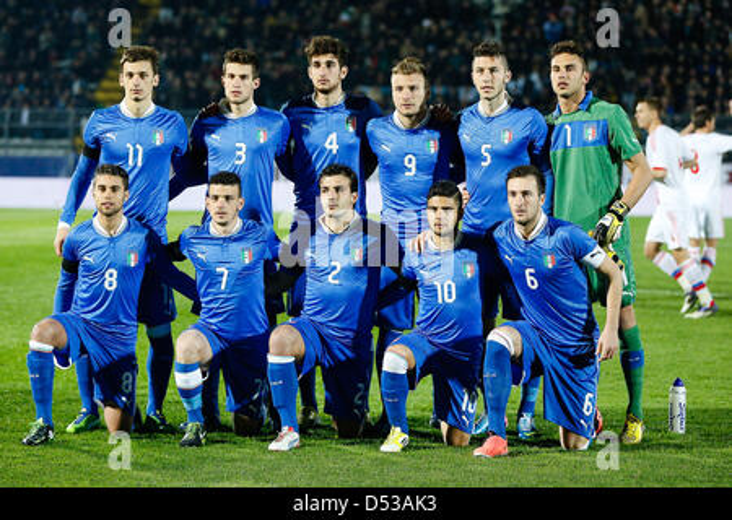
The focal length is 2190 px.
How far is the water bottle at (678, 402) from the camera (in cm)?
1135.2
